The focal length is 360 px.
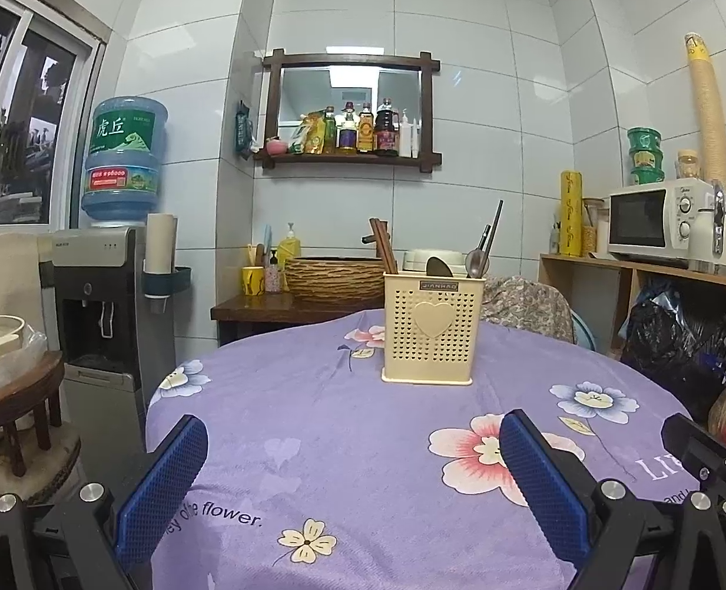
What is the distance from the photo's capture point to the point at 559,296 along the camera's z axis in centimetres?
108.8

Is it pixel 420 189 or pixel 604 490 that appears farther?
pixel 420 189

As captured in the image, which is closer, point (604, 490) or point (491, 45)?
point (604, 490)

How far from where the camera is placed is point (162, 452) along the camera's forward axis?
7.9 centimetres

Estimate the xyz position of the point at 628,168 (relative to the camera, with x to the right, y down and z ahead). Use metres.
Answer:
(1.063, -0.517, 1.094)

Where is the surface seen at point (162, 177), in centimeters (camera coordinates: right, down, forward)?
(-68.0, -40.8, 105.1)

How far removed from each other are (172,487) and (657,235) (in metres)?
1.29

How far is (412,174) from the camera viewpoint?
4.833 feet

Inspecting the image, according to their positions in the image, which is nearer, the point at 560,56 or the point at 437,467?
the point at 437,467

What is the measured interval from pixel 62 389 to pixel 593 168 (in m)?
2.23

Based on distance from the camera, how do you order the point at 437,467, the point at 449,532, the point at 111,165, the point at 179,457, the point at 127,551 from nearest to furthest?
the point at 127,551
the point at 179,457
the point at 449,532
the point at 437,467
the point at 111,165

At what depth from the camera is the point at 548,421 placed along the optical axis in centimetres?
37.8

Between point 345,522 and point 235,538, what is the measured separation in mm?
80

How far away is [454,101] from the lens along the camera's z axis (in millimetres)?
1428

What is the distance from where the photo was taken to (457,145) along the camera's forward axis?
4.782 feet

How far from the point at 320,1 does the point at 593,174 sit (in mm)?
1523

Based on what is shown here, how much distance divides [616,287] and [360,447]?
132.8cm

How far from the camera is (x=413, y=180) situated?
147.6 centimetres

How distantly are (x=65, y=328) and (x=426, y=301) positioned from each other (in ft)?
3.45

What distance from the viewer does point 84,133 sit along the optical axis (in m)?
0.88

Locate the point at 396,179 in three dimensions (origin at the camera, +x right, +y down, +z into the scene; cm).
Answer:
(14.3, -48.9, 147.5)

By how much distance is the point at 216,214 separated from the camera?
3.541ft

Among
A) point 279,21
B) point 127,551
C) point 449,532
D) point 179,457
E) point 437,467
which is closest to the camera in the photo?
point 127,551
